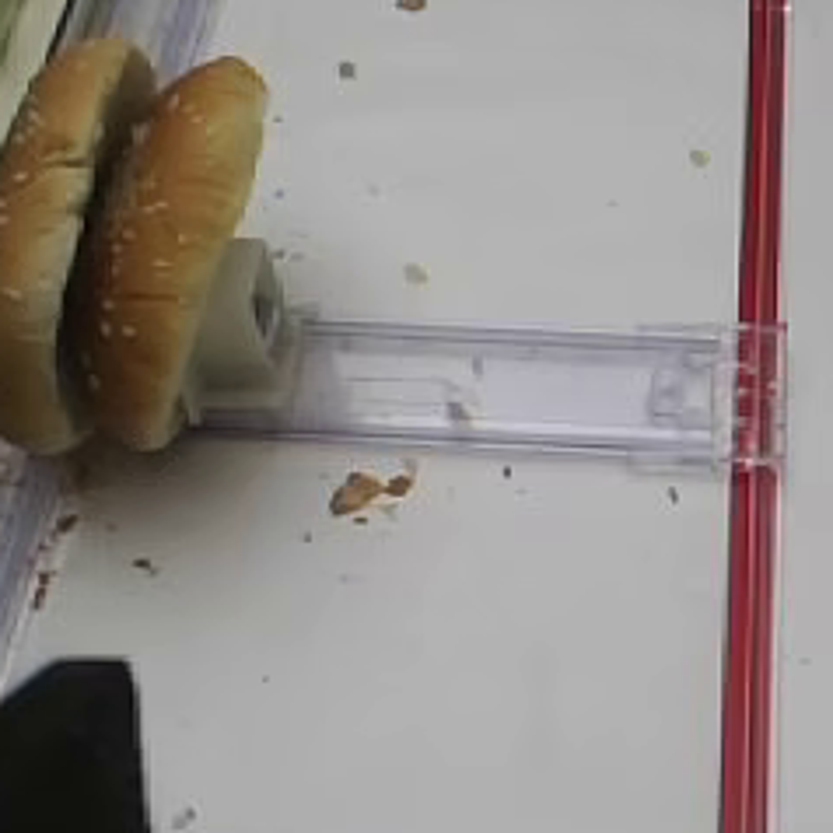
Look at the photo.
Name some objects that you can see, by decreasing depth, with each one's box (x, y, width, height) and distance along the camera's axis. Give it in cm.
1. clear plastic rail: [196, 315, 584, 154], 41.0 cm
2. sesame burger bun: [70, 56, 200, 396], 34.1 cm

